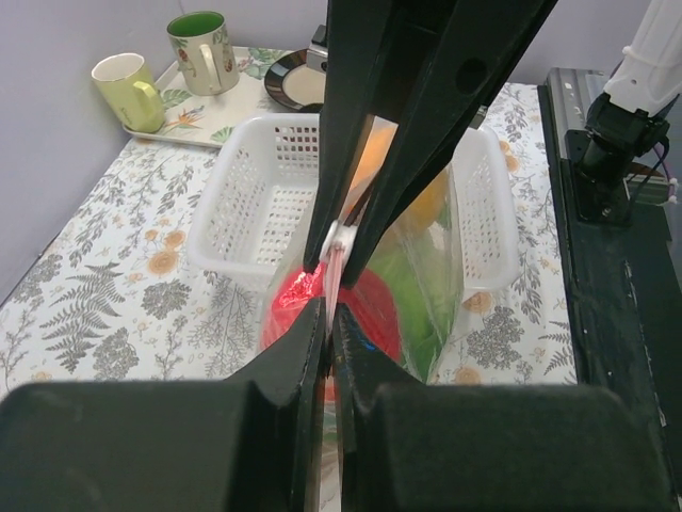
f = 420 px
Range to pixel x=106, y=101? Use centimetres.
Approximately 68.8 centimetres.
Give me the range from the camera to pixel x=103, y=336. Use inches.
Approximately 19.9 inches.
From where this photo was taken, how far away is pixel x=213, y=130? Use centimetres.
Approximately 72.4 centimetres.
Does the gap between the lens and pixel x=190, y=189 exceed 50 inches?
No.
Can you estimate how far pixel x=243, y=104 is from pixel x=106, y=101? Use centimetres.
Approximately 22.8 centimetres.
